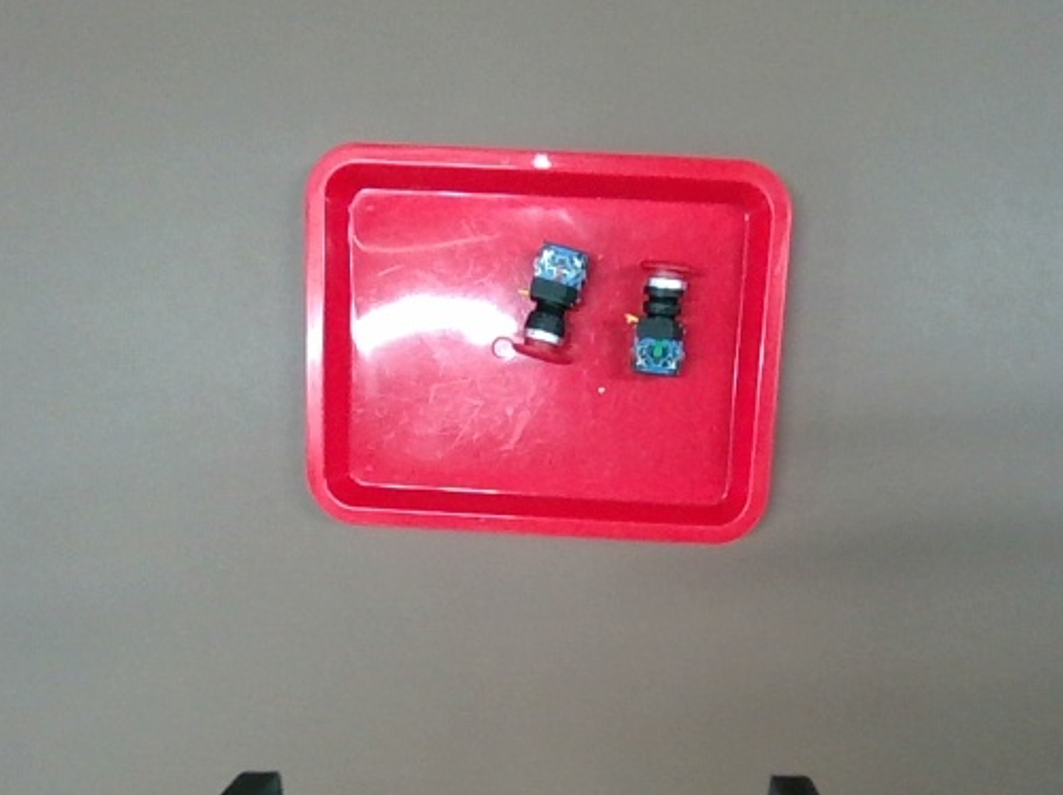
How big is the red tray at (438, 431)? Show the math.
Real size ≈ 33.1 cm
Opposite edges: (308, 329), (778, 354)
Size in the image = √((778 - 308)² + (354 - 329)²) = 471 px
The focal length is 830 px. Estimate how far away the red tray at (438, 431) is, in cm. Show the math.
Distance from the camera = focal length × real size / size in the image = 830 × 33.1 / 471 = 58.3 cm
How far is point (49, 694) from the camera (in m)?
0.66
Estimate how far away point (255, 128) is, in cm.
58.0
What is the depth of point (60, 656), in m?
0.65
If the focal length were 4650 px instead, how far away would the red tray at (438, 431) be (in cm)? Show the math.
Distance from the camera = focal length × real size / size in the image = 4650 × 33.1 / 471 = 326.8 cm
